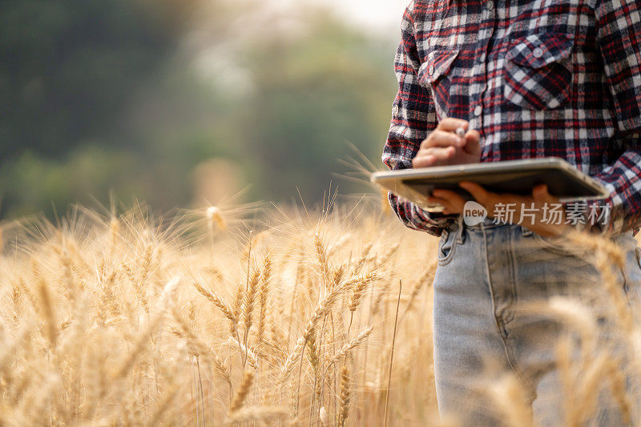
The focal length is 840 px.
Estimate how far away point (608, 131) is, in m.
1.185
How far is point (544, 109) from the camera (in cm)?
119.8
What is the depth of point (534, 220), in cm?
111.9
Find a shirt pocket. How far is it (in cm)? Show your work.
Location: (539, 71)
Edges: (526, 107), (553, 33)
Size in the image = √((553 - 526)² + (107 - 33)²) = 79 px
Actual size ≈ 11.4 cm
Depth = focal length · actual size / size in the image = 840 · 11.4 / 79 = 121.2 cm
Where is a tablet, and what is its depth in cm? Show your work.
Location: (493, 179)
Edges: (372, 181), (602, 184)
Size in the image = √((602 - 372)² + (184 - 181)²) = 230 px
Actual size ≈ 28.6 cm
Depth = focal length · actual size / size in the image = 840 · 28.6 / 230 = 104.5 cm
